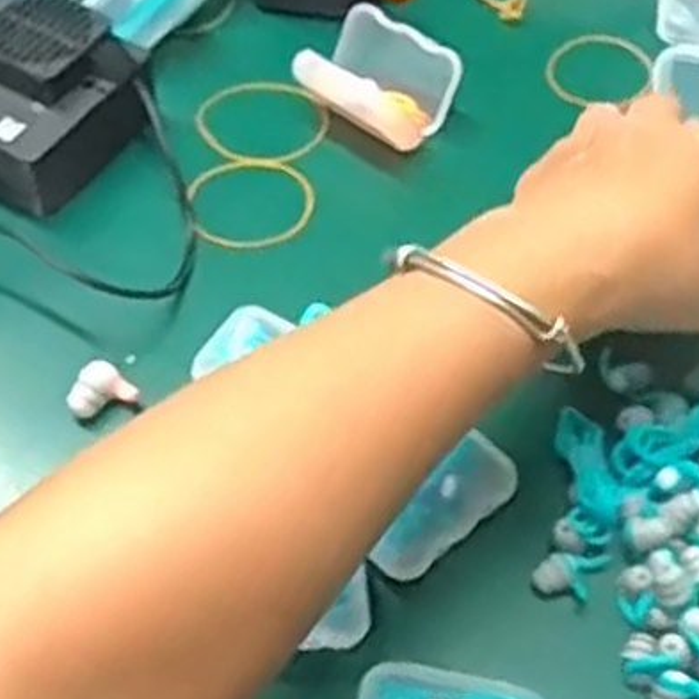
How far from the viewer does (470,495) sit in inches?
15.45

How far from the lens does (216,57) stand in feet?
1.773

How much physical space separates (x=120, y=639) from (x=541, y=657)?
0.298m

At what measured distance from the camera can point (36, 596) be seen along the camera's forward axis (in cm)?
24.1

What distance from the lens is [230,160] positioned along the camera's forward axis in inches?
19.18

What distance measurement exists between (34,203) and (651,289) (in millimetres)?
236

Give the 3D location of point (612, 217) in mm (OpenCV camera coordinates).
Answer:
(77, -39, 358)

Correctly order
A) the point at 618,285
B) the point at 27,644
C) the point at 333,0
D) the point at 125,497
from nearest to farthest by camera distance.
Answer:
the point at 27,644
the point at 125,497
the point at 618,285
the point at 333,0

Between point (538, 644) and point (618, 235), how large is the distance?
0.700 feet

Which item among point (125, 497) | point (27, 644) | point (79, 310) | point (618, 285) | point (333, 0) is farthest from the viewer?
point (333, 0)

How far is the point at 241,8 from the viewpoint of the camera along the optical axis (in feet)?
1.802

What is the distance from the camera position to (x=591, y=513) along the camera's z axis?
38.0cm

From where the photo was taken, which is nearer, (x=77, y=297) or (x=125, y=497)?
(x=125, y=497)

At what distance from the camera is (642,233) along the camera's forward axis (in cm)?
35.8

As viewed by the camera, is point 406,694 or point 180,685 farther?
point 406,694

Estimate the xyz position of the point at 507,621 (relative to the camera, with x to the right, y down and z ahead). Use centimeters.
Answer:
(6.4, 11.1, 50.0)

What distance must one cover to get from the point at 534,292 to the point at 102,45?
222mm

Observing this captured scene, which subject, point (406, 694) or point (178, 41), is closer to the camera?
point (406, 694)

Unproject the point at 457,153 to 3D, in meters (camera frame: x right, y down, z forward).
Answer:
(0.047, -0.084, 0.529)

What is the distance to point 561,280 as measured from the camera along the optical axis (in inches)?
13.24

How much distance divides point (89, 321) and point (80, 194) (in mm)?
63

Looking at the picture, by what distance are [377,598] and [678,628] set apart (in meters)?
0.091

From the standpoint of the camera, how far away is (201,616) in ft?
0.834
